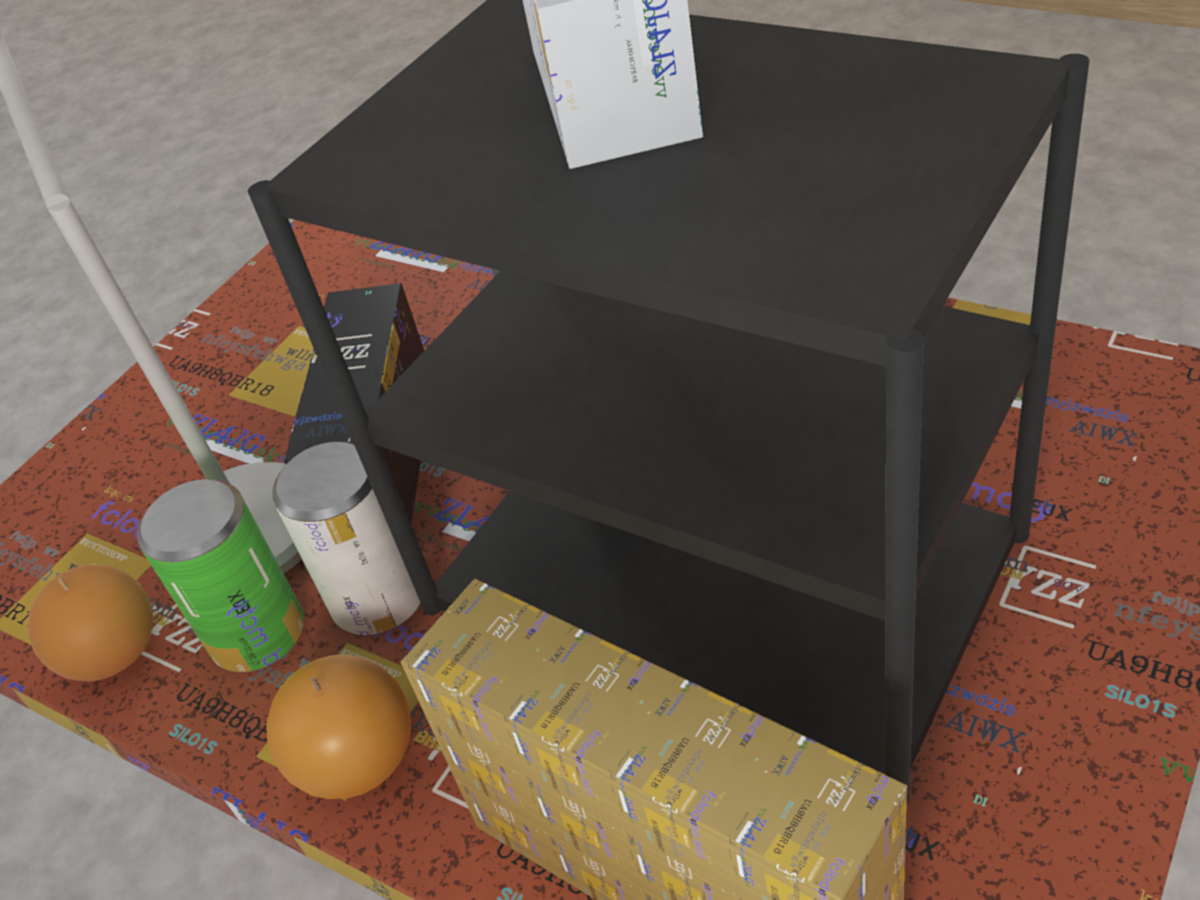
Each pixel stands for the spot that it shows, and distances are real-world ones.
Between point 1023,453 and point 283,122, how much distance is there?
2776mm

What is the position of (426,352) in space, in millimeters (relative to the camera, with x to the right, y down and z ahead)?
(-104, -58, 743)

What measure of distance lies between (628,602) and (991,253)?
1.786 metres

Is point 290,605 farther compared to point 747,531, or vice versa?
point 290,605

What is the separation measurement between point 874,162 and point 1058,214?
0.137m

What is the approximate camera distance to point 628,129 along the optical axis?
0.558 metres

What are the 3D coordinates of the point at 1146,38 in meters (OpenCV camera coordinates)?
(1.228, -0.925, 2.796)

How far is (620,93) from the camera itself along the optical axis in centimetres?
54.5

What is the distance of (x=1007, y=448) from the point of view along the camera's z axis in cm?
84.8

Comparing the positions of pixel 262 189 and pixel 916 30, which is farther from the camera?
pixel 916 30

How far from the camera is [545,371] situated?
714mm

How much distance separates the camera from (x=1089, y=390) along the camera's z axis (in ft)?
2.866

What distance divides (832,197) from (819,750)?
0.232 meters

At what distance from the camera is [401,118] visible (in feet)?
2.051

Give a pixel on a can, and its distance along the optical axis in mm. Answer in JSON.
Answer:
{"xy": [344, 539], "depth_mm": 751}

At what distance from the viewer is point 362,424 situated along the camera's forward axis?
0.703m

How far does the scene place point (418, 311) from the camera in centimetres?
106.3

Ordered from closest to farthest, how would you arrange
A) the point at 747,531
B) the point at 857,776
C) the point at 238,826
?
the point at 857,776 → the point at 747,531 → the point at 238,826
